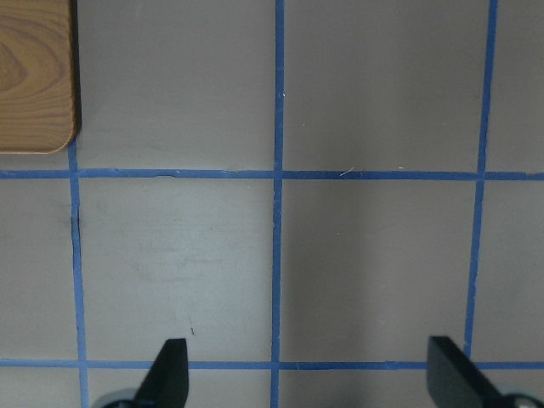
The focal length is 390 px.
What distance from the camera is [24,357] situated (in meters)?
0.490

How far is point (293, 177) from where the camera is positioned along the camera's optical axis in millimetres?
466

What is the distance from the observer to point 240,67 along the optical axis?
45.2 centimetres

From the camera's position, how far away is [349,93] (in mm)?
456

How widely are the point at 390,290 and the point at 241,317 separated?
7.32 inches

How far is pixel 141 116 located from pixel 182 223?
0.134 metres

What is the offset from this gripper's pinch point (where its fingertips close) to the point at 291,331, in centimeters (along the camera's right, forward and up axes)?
(0.8, 32.8, -10.0)

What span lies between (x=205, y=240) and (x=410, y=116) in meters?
0.283

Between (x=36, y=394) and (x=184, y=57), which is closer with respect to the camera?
(x=184, y=57)

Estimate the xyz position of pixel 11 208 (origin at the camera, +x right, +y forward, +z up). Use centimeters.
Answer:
(-31.6, 46.9, -0.6)

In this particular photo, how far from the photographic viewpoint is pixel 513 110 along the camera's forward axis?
0.459m

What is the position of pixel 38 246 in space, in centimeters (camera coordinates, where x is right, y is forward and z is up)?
(-28.7, 47.4, -5.3)

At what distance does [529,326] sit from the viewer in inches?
19.26

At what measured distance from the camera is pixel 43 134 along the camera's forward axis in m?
0.455

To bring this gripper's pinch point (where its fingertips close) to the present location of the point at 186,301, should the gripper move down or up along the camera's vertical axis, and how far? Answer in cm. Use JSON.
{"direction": "down", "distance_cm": 6.2}

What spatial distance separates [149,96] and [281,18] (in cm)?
17.6

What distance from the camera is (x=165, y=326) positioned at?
0.486 meters

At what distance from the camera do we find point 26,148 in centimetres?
45.7

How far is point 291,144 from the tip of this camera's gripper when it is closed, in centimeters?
32.7

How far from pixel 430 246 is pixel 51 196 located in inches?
18.07

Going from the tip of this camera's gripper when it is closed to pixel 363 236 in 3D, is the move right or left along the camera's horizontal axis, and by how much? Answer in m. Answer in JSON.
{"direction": "right", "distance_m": 0.094}

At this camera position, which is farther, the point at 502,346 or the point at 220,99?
the point at 502,346

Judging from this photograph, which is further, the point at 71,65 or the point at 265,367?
the point at 265,367

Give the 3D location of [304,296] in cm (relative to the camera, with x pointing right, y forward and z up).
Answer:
(3.6, 48.3, -11.4)

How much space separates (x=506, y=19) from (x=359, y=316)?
0.387m
